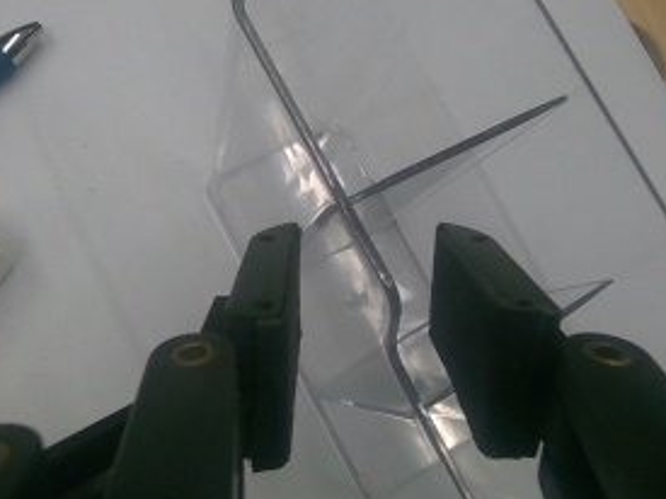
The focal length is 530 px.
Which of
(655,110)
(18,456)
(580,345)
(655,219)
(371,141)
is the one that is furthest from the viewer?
(655,110)

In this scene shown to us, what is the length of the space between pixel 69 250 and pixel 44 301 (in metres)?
0.017

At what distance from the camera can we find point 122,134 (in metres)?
0.178

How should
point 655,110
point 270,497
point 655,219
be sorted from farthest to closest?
point 655,110, point 270,497, point 655,219

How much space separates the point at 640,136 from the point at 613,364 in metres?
0.223

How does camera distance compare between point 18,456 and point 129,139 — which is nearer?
point 18,456

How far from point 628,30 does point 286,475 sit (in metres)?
0.259

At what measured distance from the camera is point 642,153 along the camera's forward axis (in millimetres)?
248

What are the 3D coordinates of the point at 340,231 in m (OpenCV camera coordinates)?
(0.001, -0.003, 0.088)

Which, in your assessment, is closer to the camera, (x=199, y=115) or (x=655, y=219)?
(x=655, y=219)

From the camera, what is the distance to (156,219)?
17.6 centimetres

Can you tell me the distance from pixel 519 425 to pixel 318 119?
151 mm

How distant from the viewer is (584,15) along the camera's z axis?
0.255 meters

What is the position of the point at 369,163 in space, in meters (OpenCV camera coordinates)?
(0.014, -0.033, 0.204)

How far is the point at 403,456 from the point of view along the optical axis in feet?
0.606

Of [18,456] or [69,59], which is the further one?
[69,59]

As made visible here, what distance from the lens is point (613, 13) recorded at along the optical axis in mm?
262

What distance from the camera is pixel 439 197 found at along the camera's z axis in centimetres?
21.1

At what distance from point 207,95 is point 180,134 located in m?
0.018

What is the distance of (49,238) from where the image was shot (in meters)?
0.164

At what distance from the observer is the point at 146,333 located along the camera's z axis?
168 millimetres

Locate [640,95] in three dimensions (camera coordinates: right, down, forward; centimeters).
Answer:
(14.7, -7.4, 25.5)

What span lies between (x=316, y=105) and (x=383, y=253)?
6.3cm
